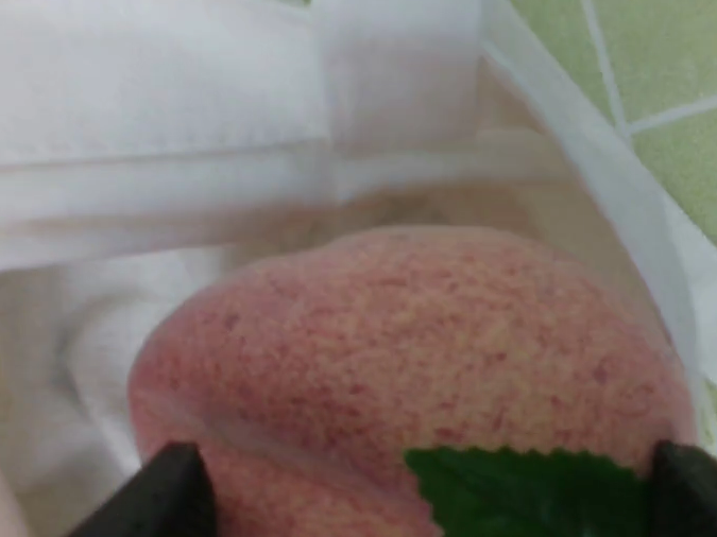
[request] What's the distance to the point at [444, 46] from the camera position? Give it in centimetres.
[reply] 16.6 cm
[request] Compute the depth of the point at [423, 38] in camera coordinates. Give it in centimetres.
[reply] 16.4 cm
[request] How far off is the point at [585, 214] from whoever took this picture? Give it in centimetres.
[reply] 21.0 cm
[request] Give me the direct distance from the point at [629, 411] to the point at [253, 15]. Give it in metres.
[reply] 0.091 m
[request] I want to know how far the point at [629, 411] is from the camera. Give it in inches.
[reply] 4.3 in
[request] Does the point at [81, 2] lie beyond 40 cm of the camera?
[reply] no
